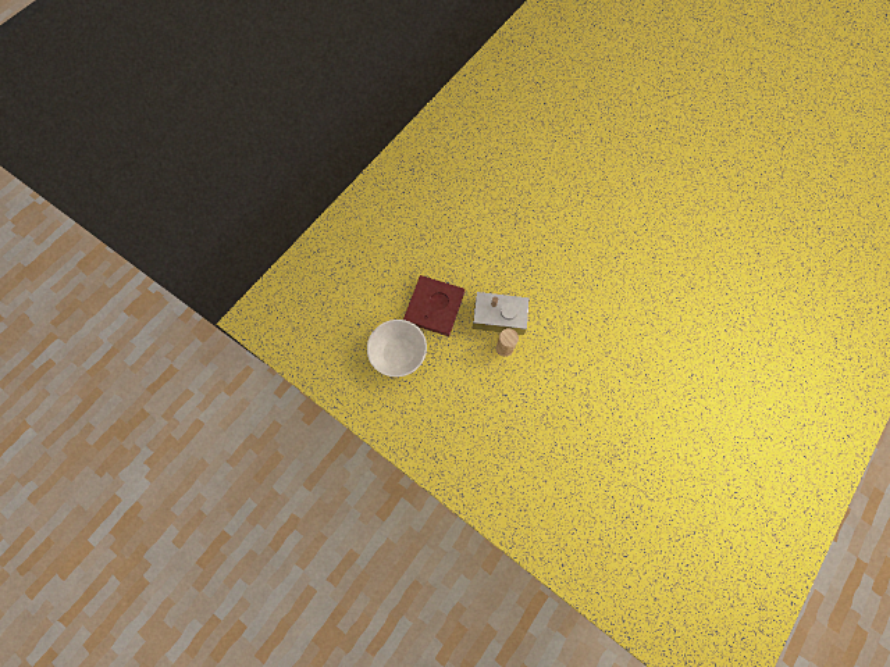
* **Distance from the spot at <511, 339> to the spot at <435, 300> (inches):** 7.5 inches
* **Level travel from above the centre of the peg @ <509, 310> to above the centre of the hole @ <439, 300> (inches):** 5.7 inches
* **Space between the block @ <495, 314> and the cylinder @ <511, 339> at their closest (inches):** 0.6 inches
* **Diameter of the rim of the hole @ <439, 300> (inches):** 1.6 inches
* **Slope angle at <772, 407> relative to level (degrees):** 0 degrees
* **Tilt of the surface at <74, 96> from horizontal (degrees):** 90 degrees
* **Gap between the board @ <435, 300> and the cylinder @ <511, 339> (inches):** 3.8 inches
